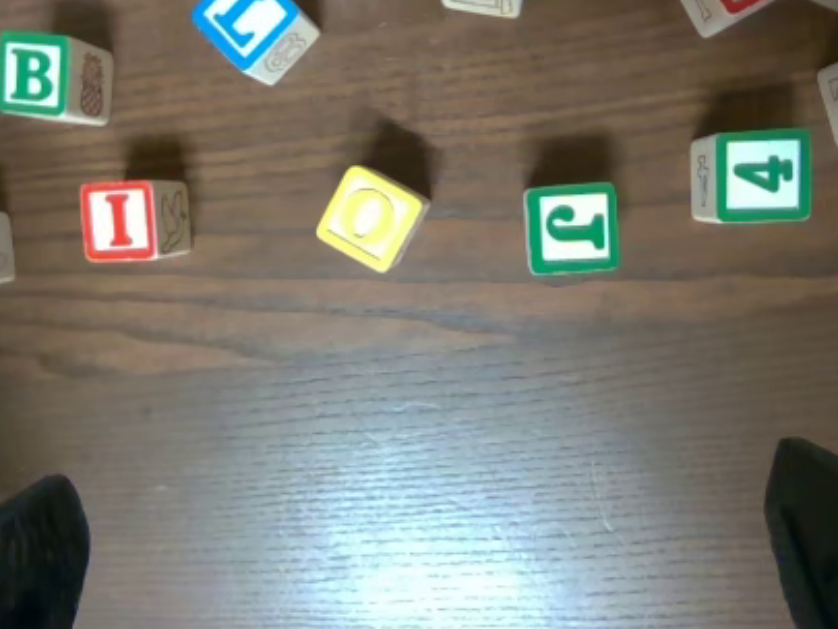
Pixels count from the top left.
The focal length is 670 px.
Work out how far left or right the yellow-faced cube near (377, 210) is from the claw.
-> 11 mm to the left
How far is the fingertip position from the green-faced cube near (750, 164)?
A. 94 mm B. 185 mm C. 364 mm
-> B. 185 mm
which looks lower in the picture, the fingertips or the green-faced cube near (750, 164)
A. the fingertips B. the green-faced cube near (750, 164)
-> A. the fingertips
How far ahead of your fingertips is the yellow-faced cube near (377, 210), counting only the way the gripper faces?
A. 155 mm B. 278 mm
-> A. 155 mm
